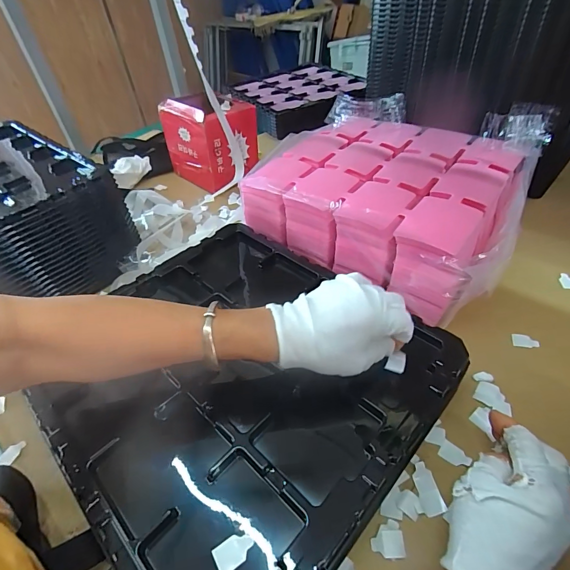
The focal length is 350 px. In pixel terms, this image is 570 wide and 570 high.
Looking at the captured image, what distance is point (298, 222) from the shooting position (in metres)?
0.479

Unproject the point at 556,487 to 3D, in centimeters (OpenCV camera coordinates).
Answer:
(18.2, 13.6, 23.7)

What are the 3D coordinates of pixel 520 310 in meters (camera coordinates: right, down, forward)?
(0.287, 0.031, 0.430)

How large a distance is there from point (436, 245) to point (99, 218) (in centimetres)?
43.2

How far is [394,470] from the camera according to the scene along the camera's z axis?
0.320 metres

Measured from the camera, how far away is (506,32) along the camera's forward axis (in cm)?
49.4

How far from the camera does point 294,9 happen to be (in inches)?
82.24

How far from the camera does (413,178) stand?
46.1 centimetres

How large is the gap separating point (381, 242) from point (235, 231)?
0.703ft

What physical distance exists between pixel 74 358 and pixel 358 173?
401mm

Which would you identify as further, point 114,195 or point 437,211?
point 114,195

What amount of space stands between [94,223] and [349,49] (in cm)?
193.2

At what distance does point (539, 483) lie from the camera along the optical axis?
23.7 cm

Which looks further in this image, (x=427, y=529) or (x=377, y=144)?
(x=377, y=144)

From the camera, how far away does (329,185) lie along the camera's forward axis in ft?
1.550

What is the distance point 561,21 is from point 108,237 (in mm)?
663

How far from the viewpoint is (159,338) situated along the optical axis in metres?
0.283

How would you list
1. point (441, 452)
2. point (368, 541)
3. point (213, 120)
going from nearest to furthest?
point (368, 541), point (441, 452), point (213, 120)

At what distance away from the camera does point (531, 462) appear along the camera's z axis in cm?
25.2

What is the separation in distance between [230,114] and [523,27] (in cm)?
45.4

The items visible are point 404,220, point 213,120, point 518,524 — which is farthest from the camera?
point 213,120

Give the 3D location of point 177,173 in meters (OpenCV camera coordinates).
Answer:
(-0.236, -0.244, 0.774)

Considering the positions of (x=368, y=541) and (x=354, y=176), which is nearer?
(x=368, y=541)
